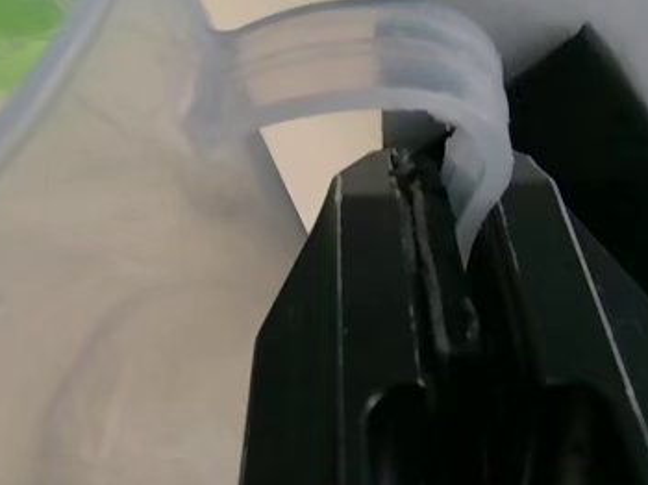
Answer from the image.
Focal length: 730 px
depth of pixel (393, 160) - 7.6 cm
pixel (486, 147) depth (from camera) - 6.9 cm
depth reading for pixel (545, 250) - 6.4 cm
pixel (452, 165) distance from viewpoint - 7.3 cm
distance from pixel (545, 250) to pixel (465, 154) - 1.3 cm
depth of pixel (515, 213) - 6.7 cm
